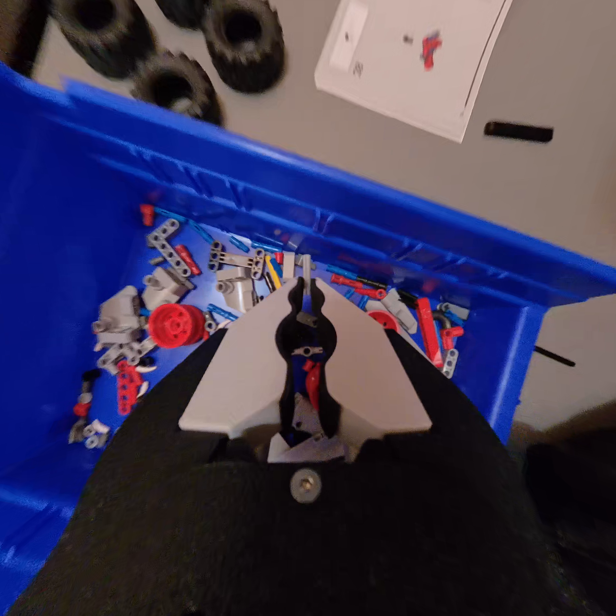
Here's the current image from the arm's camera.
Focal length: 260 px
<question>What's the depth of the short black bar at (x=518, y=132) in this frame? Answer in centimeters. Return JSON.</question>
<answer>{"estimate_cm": 20.8}</answer>
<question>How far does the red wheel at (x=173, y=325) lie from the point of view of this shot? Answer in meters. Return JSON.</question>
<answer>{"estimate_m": 0.183}</answer>
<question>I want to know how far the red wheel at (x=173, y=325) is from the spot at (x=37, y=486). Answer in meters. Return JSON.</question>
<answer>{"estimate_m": 0.115}</answer>
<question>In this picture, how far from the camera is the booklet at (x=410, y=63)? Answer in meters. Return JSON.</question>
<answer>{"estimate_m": 0.208}</answer>
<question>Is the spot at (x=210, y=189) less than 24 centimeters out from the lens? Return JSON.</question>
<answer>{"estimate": true}</answer>
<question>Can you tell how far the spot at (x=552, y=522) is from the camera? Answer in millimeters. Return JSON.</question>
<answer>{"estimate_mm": 184}</answer>
